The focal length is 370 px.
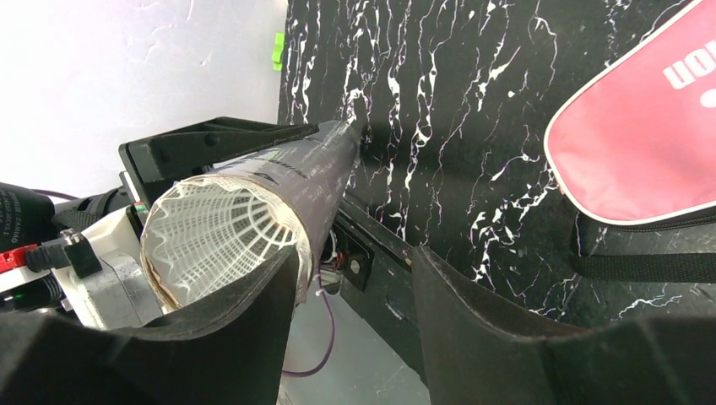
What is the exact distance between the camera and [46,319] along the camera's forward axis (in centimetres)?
3.5

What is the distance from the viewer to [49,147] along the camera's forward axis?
0.574 metres

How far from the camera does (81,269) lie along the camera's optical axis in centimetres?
14.9

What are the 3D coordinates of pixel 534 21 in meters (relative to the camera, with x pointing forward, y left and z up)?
(0.298, -0.146, 0.153)

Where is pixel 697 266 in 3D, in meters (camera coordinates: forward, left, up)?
(0.232, -0.218, -0.039)

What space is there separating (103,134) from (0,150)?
0.432 feet

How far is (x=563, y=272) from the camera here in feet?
0.990

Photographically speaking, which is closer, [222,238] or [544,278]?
[222,238]

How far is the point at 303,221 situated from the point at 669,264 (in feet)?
0.834

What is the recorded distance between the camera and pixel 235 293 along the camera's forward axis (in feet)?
0.305

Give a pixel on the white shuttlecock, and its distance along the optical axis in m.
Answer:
[219, 228], 0.160 m

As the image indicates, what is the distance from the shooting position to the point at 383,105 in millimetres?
461

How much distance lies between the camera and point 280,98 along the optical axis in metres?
0.698

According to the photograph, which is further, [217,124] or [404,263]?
[404,263]

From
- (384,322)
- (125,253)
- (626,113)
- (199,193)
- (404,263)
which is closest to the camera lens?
(199,193)

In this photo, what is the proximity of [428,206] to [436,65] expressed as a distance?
153 mm

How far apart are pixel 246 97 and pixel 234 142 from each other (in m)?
0.544

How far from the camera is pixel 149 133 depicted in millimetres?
649
